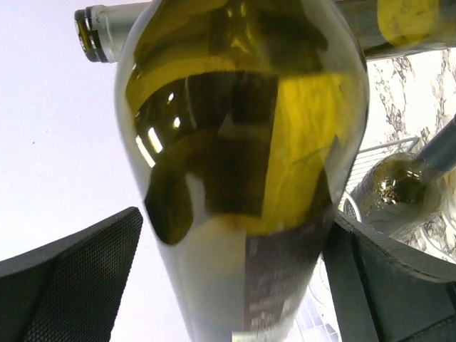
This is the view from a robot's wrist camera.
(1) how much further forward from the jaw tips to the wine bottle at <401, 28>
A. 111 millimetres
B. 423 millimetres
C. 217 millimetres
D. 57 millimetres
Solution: A.
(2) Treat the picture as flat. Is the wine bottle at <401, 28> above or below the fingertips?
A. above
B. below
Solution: A.
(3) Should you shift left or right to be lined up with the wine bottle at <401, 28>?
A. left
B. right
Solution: B.
